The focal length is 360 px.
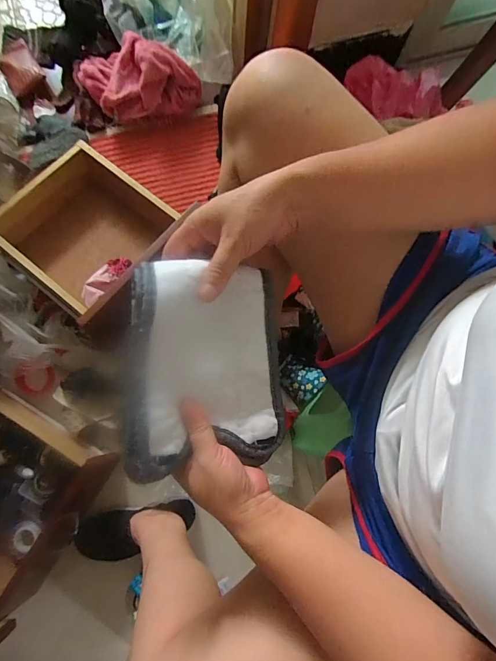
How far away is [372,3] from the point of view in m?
0.78

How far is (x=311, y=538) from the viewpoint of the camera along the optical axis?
284 mm

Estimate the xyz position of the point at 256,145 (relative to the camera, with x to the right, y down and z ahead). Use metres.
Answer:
(0.005, -0.184, 0.394)

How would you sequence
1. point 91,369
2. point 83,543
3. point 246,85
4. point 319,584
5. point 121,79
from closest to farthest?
1. point 319,584
2. point 246,85
3. point 83,543
4. point 91,369
5. point 121,79

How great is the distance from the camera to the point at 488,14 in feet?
2.94

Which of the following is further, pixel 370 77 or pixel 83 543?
pixel 370 77

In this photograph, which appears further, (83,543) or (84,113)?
(84,113)

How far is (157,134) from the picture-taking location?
0.88 metres

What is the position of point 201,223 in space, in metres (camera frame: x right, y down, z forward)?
(-0.042, -0.088, 0.317)

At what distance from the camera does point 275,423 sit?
330 millimetres

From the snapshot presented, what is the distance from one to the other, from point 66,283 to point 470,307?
70.0 centimetres

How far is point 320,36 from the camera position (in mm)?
805

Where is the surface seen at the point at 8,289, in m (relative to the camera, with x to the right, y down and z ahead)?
(-0.477, -0.077, 0.684)

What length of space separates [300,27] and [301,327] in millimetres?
574

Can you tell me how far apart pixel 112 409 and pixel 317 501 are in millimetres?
470

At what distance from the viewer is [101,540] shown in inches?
23.98

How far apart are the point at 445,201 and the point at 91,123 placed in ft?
2.76

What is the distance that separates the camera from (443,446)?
258 mm

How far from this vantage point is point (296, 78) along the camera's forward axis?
375 millimetres

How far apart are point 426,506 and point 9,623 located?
0.71 m

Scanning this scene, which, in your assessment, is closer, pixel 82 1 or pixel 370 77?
pixel 370 77

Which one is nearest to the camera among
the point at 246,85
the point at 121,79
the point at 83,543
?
the point at 246,85

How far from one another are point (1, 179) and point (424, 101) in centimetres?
88.3
